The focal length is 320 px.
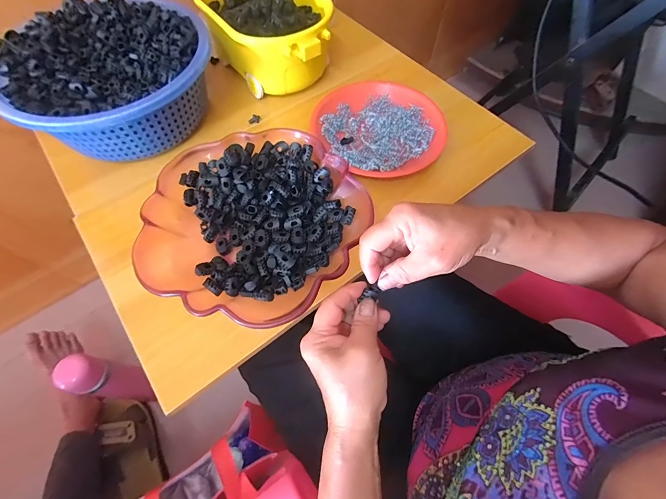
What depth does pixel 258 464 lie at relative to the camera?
47.5 centimetres

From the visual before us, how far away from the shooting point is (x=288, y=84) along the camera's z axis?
0.507m

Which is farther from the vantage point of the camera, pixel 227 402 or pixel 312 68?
pixel 227 402

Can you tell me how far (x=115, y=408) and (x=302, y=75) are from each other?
2.616 ft

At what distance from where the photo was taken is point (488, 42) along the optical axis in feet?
4.389

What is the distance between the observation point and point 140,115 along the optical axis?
1.278ft

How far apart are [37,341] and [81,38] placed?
2.023 feet

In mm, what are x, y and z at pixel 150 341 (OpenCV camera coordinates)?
(-198, 100, 347)

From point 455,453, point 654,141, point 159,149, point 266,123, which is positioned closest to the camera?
point 455,453

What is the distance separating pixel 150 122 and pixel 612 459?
0.539 metres

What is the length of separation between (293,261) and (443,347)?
0.260m

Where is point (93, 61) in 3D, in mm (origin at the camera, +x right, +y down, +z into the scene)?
(-319, -250, 428)

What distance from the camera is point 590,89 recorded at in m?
1.152

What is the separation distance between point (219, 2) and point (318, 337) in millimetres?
602

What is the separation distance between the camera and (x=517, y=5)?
3.766 feet

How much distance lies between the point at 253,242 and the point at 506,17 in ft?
4.671

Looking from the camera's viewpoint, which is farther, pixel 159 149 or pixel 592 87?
pixel 592 87

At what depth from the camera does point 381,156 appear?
45.0 centimetres

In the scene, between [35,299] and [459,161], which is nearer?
[459,161]

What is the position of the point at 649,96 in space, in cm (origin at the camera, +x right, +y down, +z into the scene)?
(111.9, -54.1, 112.1)

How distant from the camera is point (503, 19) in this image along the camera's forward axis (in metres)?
1.224

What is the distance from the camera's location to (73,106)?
397 millimetres

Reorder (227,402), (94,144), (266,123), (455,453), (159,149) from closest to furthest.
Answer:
(455,453), (94,144), (159,149), (266,123), (227,402)
